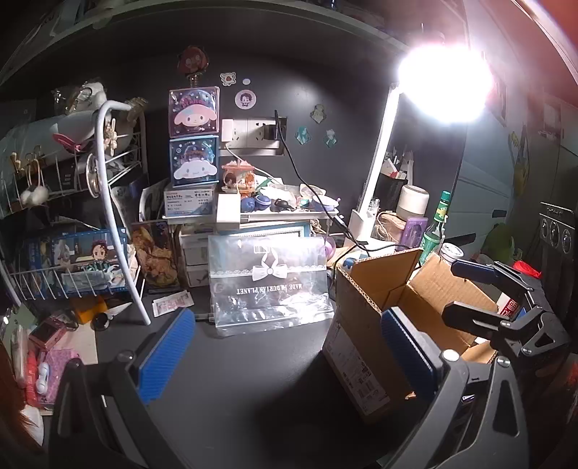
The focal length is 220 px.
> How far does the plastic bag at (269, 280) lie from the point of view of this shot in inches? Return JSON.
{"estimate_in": 15.8}
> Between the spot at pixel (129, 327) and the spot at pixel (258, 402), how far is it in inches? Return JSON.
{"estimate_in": 10.8}
